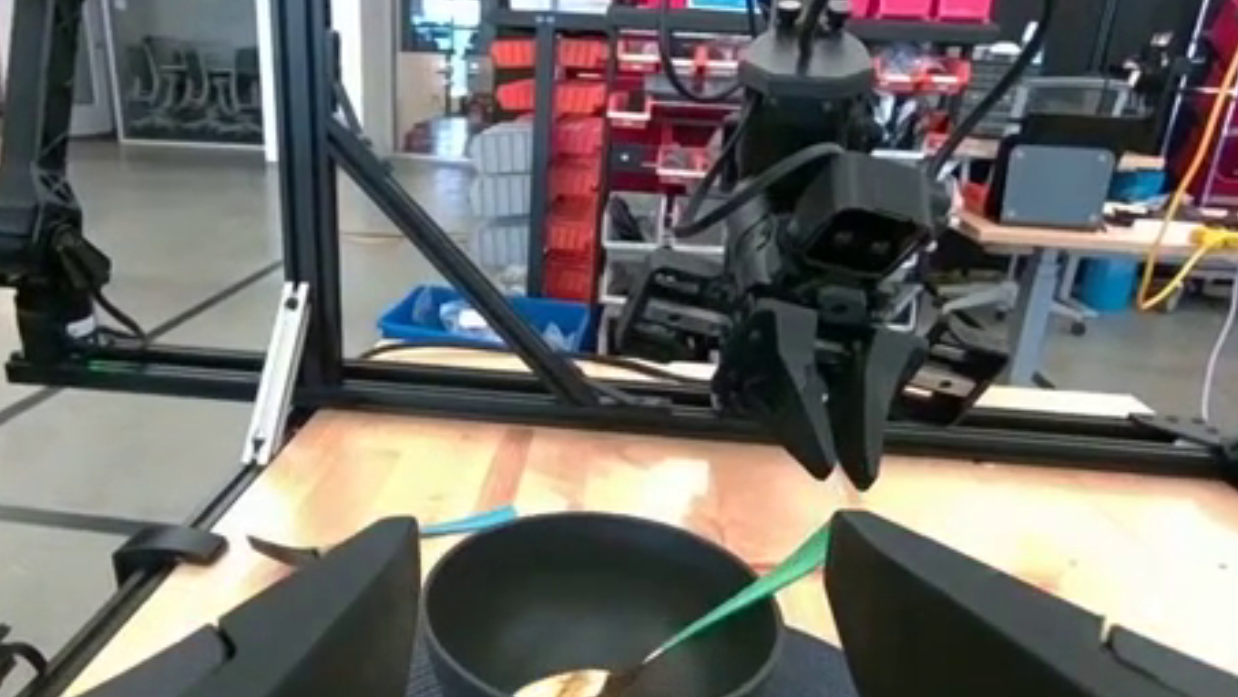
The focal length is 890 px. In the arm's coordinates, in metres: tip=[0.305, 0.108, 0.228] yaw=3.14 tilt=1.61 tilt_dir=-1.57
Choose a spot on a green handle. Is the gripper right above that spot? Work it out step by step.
Green handle: at (733, 602)
Going straight down, the gripper lands: below the picture
Gap right in the picture ≈ 0.077 m
Gap up in the picture ≈ 0.235 m
Picture right, in the arm's axes = (cos(yaw), sin(yaw)) = (cos(3.14), sin(3.14)) = (-1.000, 0.002)
Picture up, in the arm's axes = (-sin(yaw), cos(yaw)) = (-0.002, -1.000)
Move = gap right × picture right + gap up × picture up = 0.077 × (-1.000, 0.002) + 0.235 × (-0.002, -1.000) = (-0.077, -0.235) m
New position = tip + move = (0.305, 0.108) + (-0.077, -0.235) = (0.228, -0.127) m
Length of the move = √((-0.077)² + (-0.235)²) = 0.247 m
Lined up (within 0.02 m)? 0.247 ≥ 0.02, so no
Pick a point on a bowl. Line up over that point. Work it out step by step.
Bowl: at (597, 638)
Going straight down, the gripper lands: below the picture
Gap right in the picture ≈ 0.022 m
Gap up in the picture ≈ 0.271 m
Picture right, in the arm's axes = (cos(yaw), sin(yaw)) = (cos(3.14), sin(3.14)) = (-1.000, 0.002)
Picture up, in the arm's axes = (-sin(yaw), cos(yaw)) = (-0.002, -1.000)
Move = gap right × picture right + gap up × picture up = 0.022 × (-1.000, 0.002) + 0.271 × (-0.002, -1.000) = (-0.023, -0.271) m
New position = tip + move = (0.305, 0.108) + (-0.023, -0.271) = (0.282, -0.163) m
Length of the move = √((-0.023)² + (-0.271)²) = 0.272 m
Lined up before the move (within 0.02 m)? 0.272 ≥ 0.02, so no
